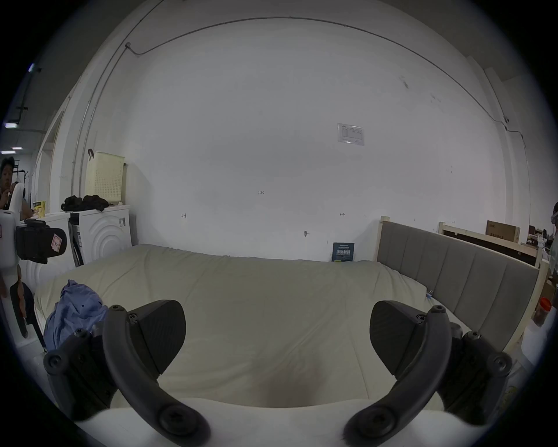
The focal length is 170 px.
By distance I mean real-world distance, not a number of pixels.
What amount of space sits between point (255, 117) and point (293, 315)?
4.268 ft

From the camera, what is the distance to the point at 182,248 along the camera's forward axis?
1.252 m

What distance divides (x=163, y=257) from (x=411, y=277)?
153.0cm

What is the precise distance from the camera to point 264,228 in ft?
3.979

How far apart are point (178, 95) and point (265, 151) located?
44.01 inches

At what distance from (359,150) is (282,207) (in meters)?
0.766

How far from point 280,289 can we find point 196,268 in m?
0.506

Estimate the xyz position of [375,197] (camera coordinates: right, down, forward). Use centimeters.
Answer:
(75.8, -20.7, 115.3)

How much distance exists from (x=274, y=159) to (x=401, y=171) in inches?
42.32

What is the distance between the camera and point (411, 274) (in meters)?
0.683

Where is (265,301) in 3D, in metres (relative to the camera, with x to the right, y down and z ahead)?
(-0.055, 0.317, 0.622)

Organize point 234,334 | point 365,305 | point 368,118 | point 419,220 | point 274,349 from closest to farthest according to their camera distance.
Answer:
point 274,349 → point 234,334 → point 365,305 → point 368,118 → point 419,220

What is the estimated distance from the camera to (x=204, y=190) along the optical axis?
46.77 inches

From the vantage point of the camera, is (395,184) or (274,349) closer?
(274,349)

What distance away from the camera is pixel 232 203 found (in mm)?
1196

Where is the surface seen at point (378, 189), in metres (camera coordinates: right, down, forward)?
(0.786, -0.275, 1.144)

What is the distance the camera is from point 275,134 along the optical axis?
1119 millimetres

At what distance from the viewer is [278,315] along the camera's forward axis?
1.774ft

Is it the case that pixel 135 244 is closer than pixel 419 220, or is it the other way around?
pixel 419 220

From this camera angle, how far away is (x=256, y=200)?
3.896ft

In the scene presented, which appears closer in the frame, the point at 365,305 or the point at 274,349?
the point at 274,349

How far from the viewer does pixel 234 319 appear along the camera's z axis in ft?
1.624

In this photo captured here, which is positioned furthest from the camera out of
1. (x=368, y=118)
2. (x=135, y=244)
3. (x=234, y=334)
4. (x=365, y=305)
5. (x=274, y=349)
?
(x=135, y=244)
